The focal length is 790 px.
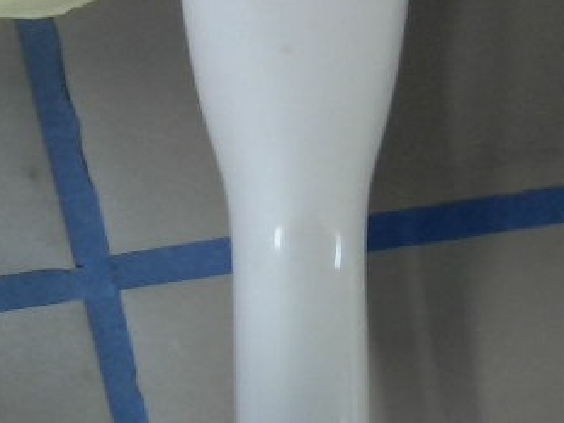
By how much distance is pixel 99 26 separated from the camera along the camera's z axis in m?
0.19

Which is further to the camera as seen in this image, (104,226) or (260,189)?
(104,226)

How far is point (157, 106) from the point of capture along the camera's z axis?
19.4 centimetres

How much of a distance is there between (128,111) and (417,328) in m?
0.09

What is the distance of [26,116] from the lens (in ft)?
0.63

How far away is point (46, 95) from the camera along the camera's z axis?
19.2cm

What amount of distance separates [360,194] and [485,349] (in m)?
0.10

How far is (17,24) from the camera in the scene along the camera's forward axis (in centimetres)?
18.8

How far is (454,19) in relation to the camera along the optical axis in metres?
0.19

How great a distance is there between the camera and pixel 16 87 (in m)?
0.19

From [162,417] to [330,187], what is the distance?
0.11 meters

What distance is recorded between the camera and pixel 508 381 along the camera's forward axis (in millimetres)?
216

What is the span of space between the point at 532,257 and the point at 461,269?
0.060 ft

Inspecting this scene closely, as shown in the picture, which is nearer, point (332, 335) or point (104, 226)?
point (332, 335)

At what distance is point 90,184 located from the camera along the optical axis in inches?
7.78

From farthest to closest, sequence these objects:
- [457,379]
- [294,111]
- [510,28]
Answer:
[457,379], [510,28], [294,111]

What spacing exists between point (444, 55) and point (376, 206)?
0.04 metres

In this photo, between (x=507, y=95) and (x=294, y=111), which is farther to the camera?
(x=507, y=95)

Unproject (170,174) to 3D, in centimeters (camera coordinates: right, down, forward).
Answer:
(-2.8, -0.9, 19.8)

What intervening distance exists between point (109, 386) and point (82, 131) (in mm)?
70

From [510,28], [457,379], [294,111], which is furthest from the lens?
[457,379]

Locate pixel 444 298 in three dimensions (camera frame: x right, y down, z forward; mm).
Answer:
(43, 23, 209)

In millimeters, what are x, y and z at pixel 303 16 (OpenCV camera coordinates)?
(3, -30, 123)
